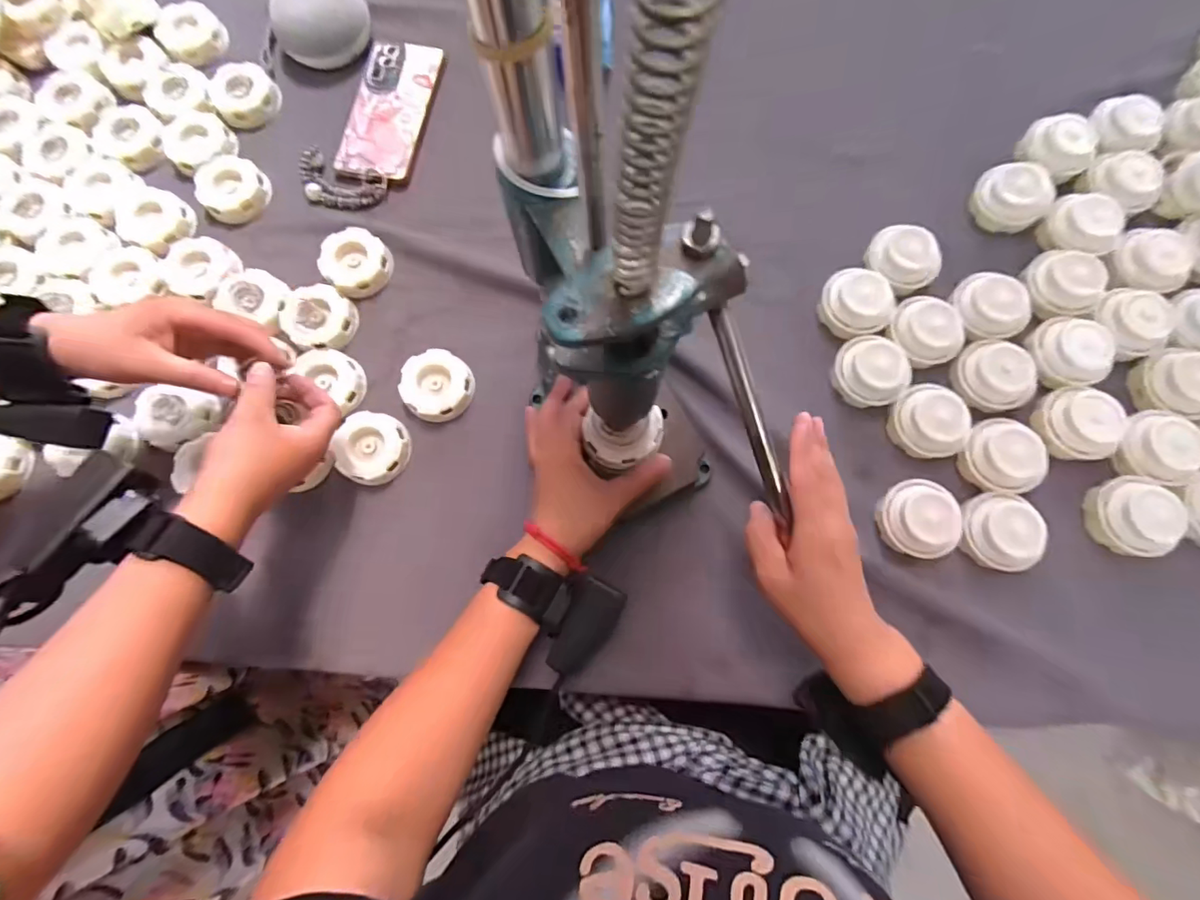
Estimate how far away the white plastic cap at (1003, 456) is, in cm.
43.0
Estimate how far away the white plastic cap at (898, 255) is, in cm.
47.3
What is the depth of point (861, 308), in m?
0.447
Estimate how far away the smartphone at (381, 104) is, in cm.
52.5
